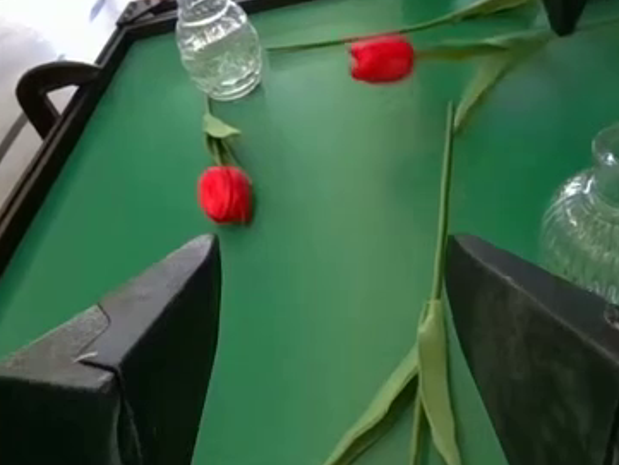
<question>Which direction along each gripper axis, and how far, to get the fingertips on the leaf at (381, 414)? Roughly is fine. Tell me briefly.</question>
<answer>The leaf at (381, 414) is 0.04 meters to the right, 0.15 meters down and 0.11 meters forward.</answer>
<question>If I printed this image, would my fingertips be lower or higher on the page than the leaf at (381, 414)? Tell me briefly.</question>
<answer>In the image, the fingertips appear higher than the leaf at (381, 414).</answer>
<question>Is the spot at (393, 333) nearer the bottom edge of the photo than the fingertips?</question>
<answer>Yes.</answer>
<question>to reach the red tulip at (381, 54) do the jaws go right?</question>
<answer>yes</answer>
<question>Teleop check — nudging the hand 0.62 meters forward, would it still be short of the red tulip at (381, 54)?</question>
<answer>no</answer>
